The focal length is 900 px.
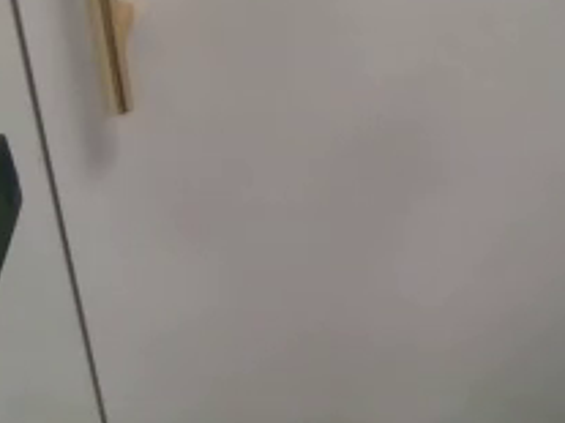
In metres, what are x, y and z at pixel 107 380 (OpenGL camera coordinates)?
(-0.088, -0.084, -0.447)

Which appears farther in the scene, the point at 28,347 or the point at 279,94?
the point at 28,347

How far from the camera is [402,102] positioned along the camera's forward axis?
1.097ft

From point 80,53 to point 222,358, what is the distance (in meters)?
0.18

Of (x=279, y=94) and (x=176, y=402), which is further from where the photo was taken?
(x=176, y=402)

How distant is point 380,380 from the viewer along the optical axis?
1.454 ft

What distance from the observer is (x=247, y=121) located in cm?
34.1

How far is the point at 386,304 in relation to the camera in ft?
1.33

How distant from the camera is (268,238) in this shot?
1.251 feet

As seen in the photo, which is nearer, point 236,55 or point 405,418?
point 236,55

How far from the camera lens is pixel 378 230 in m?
0.38

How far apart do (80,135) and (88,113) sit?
1.1cm

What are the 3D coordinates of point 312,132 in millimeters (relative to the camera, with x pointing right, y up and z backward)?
(11, 31, -345)

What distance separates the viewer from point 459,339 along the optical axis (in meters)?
0.42

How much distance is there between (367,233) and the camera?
37.9cm

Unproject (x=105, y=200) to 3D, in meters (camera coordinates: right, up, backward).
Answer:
(-0.074, 0.005, -0.369)

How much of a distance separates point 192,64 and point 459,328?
18.3 centimetres

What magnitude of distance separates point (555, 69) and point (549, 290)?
4.60 inches

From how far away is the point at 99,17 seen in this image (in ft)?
0.95

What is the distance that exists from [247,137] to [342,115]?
0.04m

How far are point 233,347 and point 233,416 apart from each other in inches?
2.18
